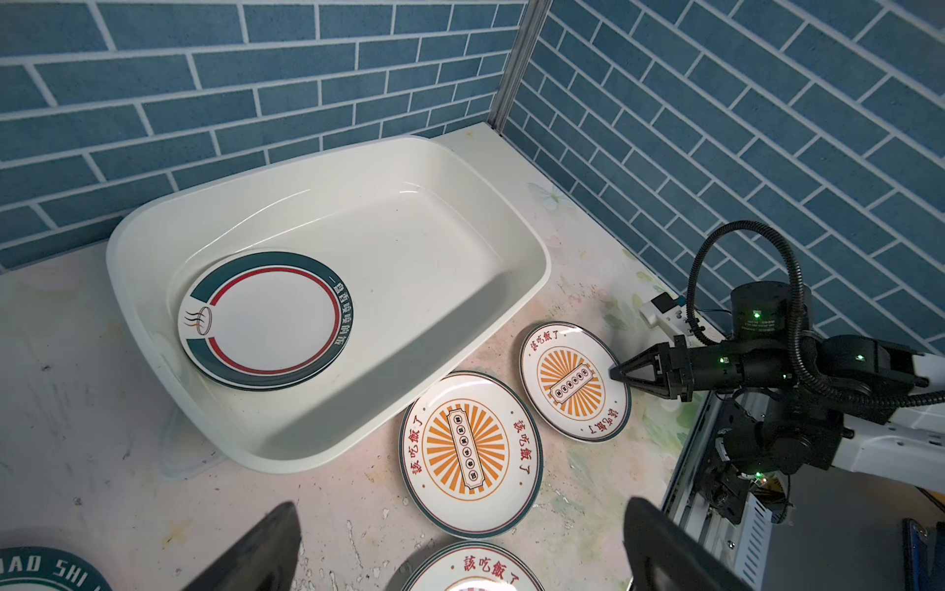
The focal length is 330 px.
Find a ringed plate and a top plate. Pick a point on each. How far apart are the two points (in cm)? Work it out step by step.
Ringed plate: at (470, 444), depth ≈ 41.3 cm
Top plate: at (267, 311), depth ≈ 40.0 cm
Difference across the image ≈ 29.0 cm
Depth difference = 41.3 - 40.0 = 1.3 cm
Total distance = √(difference across the image² + depth difference²) = √(29.0² + 1.3²) = 29.0 cm
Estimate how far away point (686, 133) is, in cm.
62.4
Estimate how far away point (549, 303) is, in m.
0.57
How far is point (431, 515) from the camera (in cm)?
35.7
